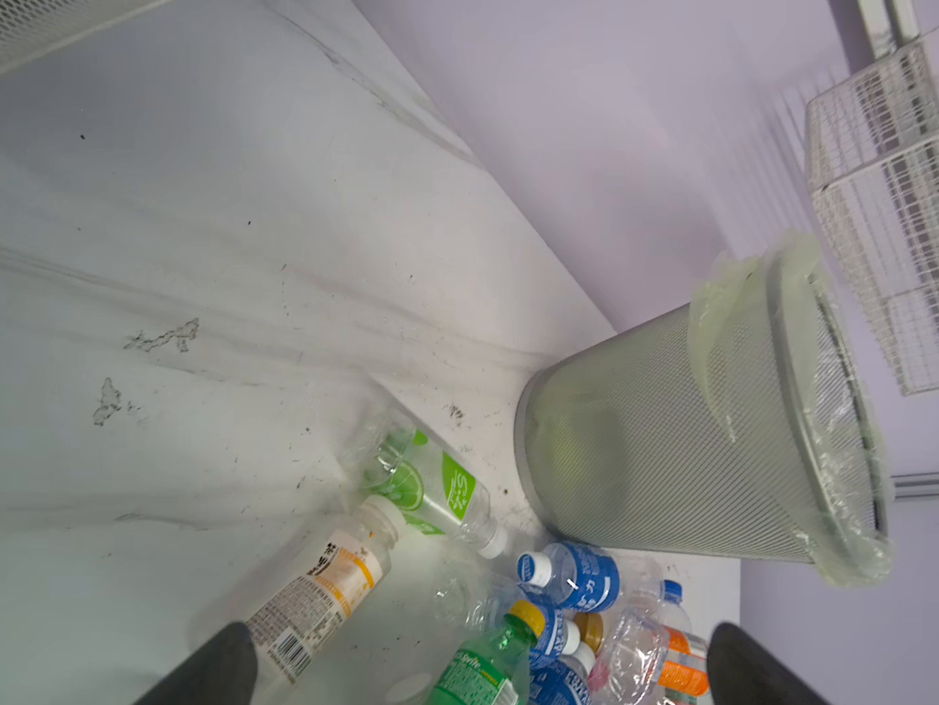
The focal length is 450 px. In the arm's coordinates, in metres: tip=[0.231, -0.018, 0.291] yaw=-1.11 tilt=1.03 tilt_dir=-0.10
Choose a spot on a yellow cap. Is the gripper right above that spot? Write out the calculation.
Yellow cap: pixel (521, 609)
Going straight down, the gripper lands at: (192, 595)
Gap right in the picture ≈ 0.219 m
Gap up in the picture ≈ -0.016 m
Picture right, in the arm's axes = (cos(yaw), sin(yaw)) = (cos(-1.11), sin(-1.11)) = (0.445, -0.896)
Picture up, in the arm's axes = (-sin(yaw), cos(yaw)) = (0.896, 0.445)
Move = gap right × picture right + gap up × picture up = 0.219 × (0.445, -0.896) + (-0.016) × (0.896, 0.445) = (0.083, -0.203) m
New position = tip + move = (0.231, -0.018) + (0.083, -0.203) = (0.314, -0.221) m
Distance to move = √(0.083² + (-0.203)²) = 0.219 m
Lined up (within 0.02 m)? 0.219 ≥ 0.02, so no
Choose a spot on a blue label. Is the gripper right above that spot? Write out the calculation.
Blue label: pixel (557, 690)
Going straight down, the gripper lands at: (192, 595)
Gap right in the picture ≈ 0.296 m
Gap up in the picture ≈ -0.085 m
Picture right, in the arm's axes = (cos(yaw), sin(yaw)) = (cos(-1.11), sin(-1.11)) = (0.445, -0.896)
Picture up, in the arm's axes = (-sin(yaw), cos(yaw)) = (0.896, 0.445)
Move = gap right × picture right + gap up × picture up = 0.296 × (0.445, -0.896) + (-0.085) × (0.896, 0.445) = (0.056, -0.303) m
New position = tip + move = (0.231, -0.018) + (0.056, -0.303) = (0.287, -0.321) m
Distance to move = √(0.056² + (-0.303)²) = 0.308 m
Lined up (within 0.02 m)? 0.308 ≥ 0.02, so no
